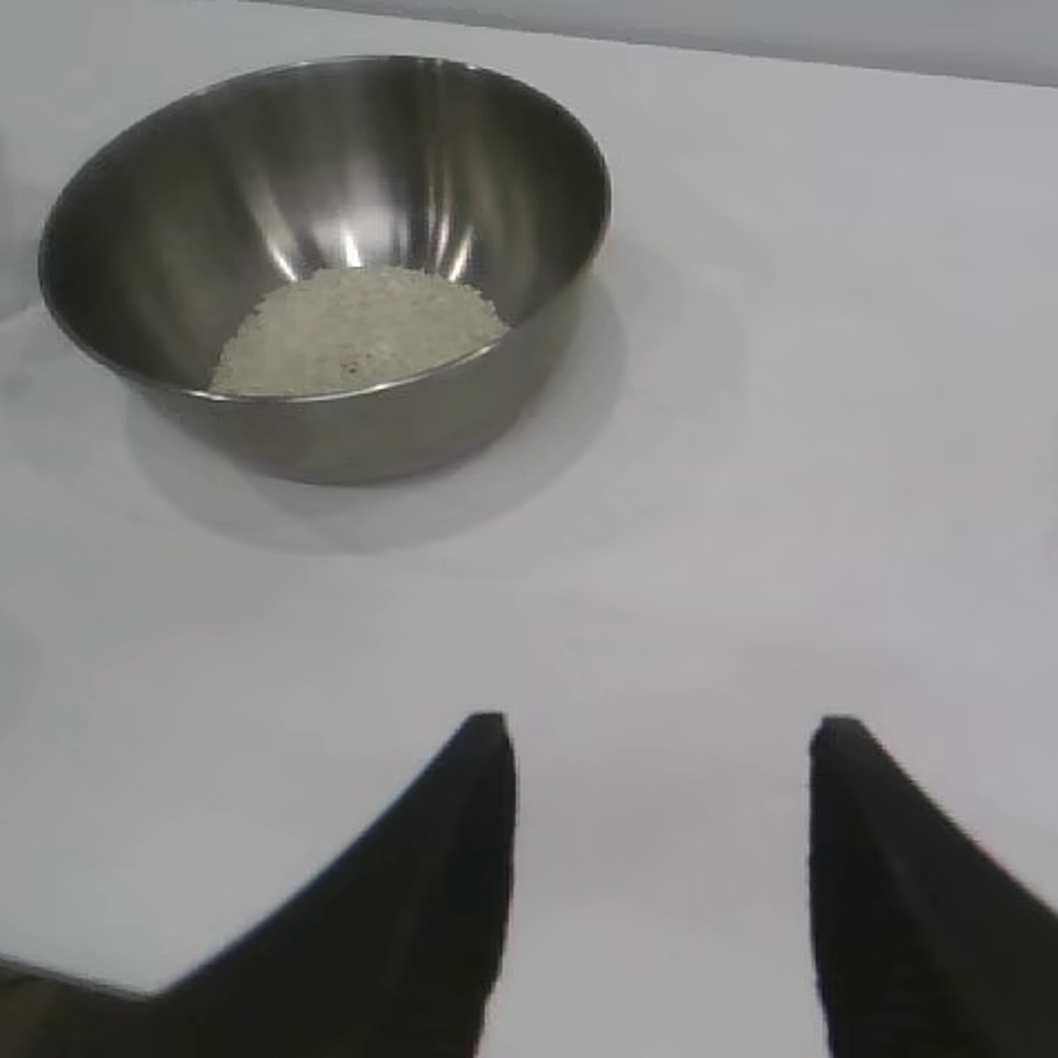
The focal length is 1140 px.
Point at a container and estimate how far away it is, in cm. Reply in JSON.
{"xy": [327, 261], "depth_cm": 47.2}
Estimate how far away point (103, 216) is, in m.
0.406
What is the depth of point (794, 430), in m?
0.428
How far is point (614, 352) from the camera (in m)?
0.458
